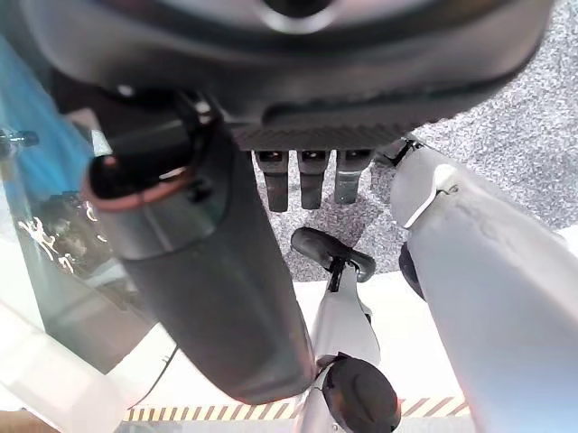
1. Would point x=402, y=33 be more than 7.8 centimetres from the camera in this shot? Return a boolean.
false
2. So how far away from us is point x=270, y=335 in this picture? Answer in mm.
I'd estimate 89 millimetres.
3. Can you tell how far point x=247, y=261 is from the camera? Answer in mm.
I'd say 76 millimetres.
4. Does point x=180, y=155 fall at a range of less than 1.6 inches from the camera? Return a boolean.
false
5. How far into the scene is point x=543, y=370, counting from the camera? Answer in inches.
Depth: 5.2 inches.
